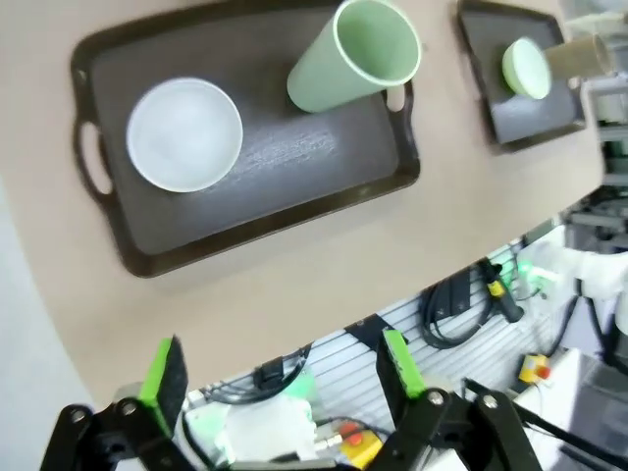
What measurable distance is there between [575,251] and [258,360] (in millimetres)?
804

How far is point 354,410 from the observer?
2.216 feet

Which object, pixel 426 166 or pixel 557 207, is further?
pixel 557 207

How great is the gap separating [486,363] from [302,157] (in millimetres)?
736

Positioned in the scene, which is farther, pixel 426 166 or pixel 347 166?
pixel 426 166

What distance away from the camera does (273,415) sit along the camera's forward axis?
0.529m

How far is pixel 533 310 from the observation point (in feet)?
2.705

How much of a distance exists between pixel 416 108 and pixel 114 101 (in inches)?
15.81

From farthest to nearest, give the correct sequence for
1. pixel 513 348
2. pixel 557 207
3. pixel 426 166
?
pixel 513 348 → pixel 557 207 → pixel 426 166

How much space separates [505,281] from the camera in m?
0.792

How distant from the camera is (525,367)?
0.839 metres

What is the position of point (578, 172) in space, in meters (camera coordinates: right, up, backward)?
(0.642, 0.167, -0.658)

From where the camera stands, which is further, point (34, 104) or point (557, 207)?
point (557, 207)

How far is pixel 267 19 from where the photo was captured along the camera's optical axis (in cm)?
38.3

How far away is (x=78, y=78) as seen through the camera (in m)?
0.309

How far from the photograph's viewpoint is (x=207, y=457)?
1.856 feet

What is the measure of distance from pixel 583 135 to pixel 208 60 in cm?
84.7

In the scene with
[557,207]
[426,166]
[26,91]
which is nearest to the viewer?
[26,91]

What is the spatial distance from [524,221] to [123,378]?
0.705m

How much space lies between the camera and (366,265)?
47.6 cm

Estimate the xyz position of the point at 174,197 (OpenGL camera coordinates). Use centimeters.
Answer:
(-14.7, 5.0, -37.7)

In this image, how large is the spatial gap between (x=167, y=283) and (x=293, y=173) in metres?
0.197

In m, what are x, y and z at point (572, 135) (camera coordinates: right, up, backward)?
(0.617, 0.248, -0.639)
